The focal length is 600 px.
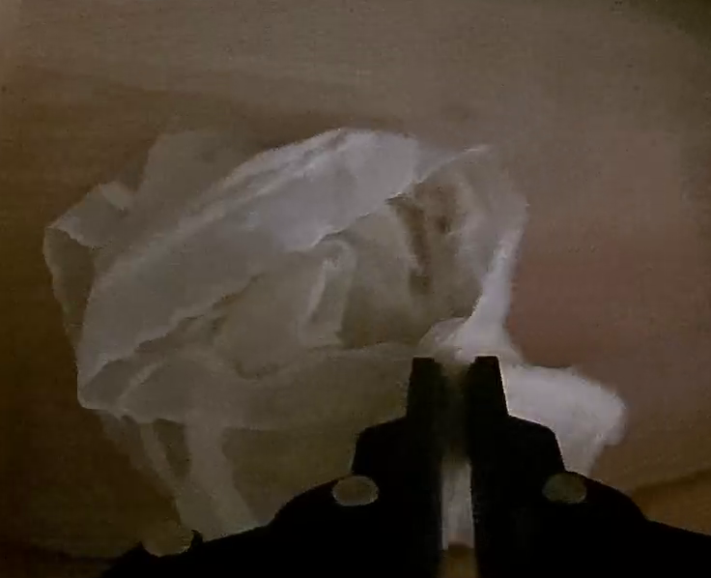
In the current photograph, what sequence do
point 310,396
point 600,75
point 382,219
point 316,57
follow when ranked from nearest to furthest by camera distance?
point 310,396 → point 382,219 → point 316,57 → point 600,75

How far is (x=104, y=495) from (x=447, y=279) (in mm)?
115

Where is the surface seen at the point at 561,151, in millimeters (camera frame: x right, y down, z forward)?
(73, -49, 198)

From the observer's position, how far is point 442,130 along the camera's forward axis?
0.189m

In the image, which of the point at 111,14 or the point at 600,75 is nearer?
the point at 111,14

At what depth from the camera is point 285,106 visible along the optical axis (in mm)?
179

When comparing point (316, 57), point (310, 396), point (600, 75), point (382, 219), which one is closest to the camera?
point (310, 396)

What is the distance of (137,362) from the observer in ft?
0.465

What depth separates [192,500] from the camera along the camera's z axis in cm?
14.6

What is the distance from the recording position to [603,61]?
20.8 centimetres

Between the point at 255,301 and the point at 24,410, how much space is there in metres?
0.079

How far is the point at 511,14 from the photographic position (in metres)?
0.201

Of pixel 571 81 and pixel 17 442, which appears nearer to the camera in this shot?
pixel 17 442

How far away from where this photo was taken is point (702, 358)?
7.92 inches

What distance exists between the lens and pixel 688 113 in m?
0.214

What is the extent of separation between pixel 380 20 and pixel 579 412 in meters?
0.142

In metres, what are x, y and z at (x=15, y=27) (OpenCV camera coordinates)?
(-0.112, -0.078, 0.154)

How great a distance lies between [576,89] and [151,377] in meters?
0.176

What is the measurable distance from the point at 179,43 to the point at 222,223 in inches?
2.78

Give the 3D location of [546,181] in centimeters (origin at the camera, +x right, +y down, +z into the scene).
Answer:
(6.5, -3.7, 19.5)

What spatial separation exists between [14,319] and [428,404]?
12.2 centimetres

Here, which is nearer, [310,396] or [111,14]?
[310,396]

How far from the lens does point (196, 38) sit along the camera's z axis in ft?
0.571
